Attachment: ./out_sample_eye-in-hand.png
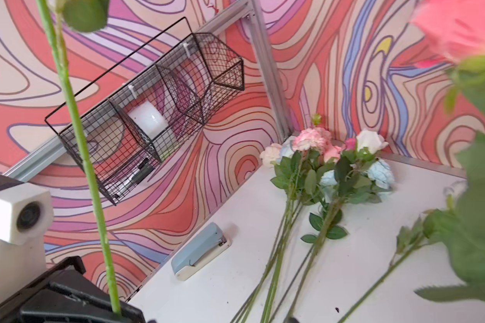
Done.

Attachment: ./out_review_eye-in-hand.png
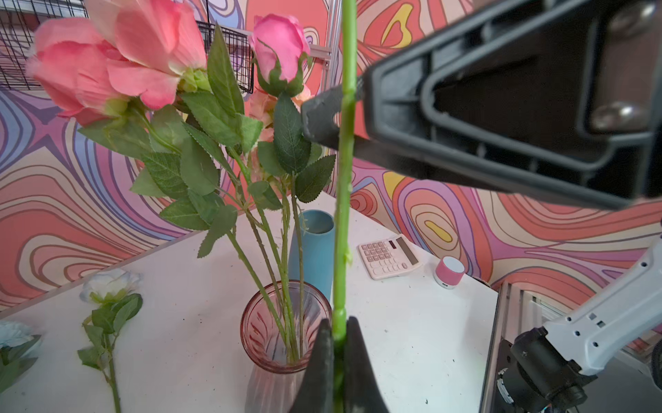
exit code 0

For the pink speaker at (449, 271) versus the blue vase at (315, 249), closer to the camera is the blue vase.
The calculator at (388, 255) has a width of 14.2cm.
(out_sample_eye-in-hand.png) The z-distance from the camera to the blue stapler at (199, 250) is 60.9cm.
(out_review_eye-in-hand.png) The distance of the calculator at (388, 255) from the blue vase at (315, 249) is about 32.9cm.
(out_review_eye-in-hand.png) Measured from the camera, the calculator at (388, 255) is 64.5cm away.
